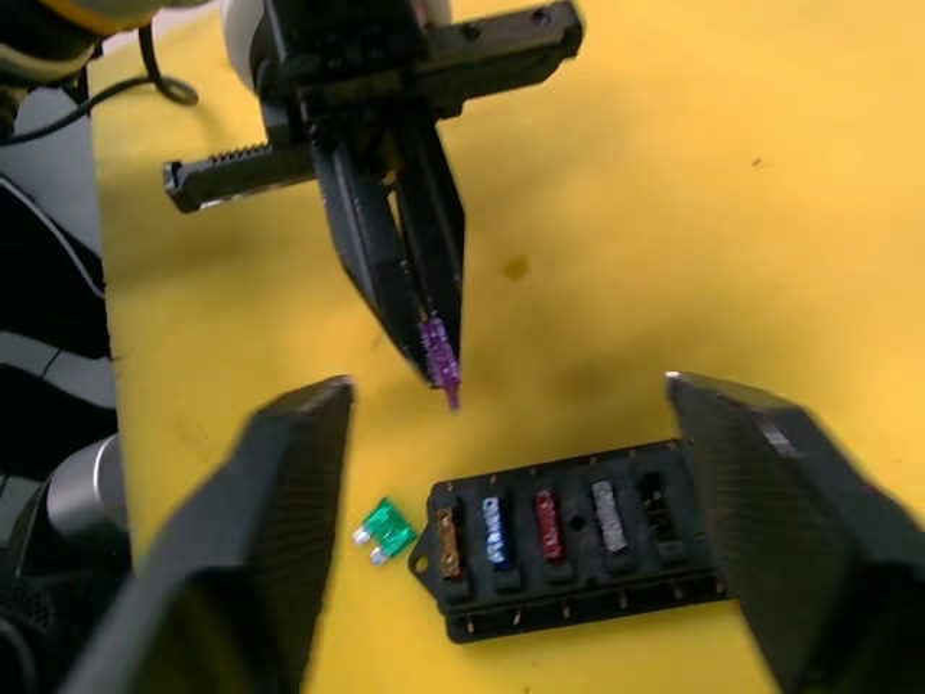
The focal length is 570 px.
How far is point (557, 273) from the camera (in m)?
0.236
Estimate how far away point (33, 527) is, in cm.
33.8
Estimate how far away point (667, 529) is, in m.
0.159
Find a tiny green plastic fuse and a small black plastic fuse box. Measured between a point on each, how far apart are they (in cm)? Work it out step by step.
Tiny green plastic fuse: at (385, 531), depth ≈ 19.5 cm
Small black plastic fuse box: at (578, 542), depth ≈ 16.2 cm
Offset in the image plane ≈ 6.1 cm
Depth offset = 19.5 - 16.2 = 3.3 cm
Total distance = sqrt(offset in the image plane^2 + depth offset^2) = sqrt(6.1^2 + 3.3^2) = 6.9 cm
